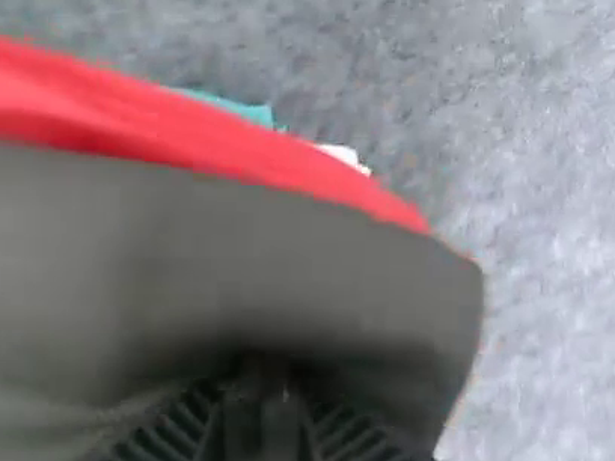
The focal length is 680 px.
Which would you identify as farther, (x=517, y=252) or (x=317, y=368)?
(x=517, y=252)

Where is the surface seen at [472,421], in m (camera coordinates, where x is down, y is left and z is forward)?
(0.059, -0.051, 0.210)

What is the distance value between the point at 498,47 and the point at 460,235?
2.20 inches

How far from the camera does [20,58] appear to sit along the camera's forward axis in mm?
135

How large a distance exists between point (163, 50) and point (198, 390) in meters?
0.105

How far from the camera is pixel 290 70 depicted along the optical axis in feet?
0.632

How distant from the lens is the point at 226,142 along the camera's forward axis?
0.134 meters

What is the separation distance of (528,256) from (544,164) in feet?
0.093

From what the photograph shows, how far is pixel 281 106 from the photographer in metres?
0.193

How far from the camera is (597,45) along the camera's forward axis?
0.675ft

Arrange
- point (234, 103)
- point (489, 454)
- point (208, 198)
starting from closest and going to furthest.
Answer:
point (208, 198), point (234, 103), point (489, 454)

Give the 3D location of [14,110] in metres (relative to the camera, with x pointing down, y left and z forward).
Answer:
(-0.022, 0.055, 0.128)

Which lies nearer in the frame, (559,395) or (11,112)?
(11,112)

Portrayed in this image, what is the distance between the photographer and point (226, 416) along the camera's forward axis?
0.386ft

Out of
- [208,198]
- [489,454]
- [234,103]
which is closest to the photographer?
[208,198]

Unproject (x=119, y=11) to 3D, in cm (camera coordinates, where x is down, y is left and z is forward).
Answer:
(-5.9, 5.0, 18.5)

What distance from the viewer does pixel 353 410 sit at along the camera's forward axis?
0.113m

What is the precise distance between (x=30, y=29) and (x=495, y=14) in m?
0.129

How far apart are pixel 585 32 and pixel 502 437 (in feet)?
0.412

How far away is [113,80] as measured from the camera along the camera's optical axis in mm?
135

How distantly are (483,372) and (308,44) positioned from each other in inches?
4.38

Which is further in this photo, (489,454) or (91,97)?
(489,454)

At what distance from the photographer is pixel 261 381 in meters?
0.124
